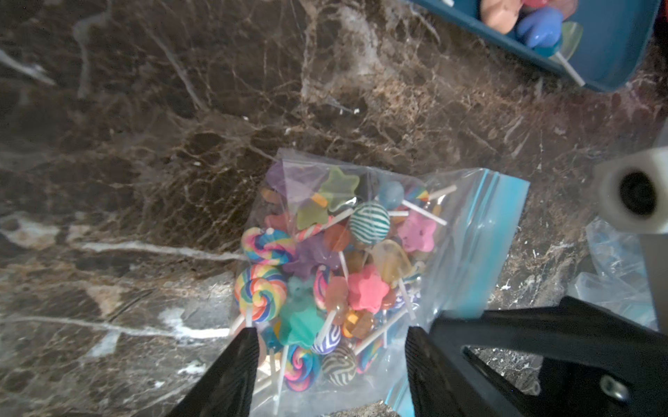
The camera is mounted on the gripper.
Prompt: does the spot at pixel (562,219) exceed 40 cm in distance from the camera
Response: No.

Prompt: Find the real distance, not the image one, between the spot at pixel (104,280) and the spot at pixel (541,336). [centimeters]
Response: I'd say 19.1 cm.

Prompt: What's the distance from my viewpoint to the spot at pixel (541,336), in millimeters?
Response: Maybe 97 mm.

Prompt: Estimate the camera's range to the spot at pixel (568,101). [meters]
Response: I'd estimate 0.191 m.

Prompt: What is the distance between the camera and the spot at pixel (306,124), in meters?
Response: Looks like 0.121 m.

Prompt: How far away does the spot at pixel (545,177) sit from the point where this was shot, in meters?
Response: About 0.202 m.

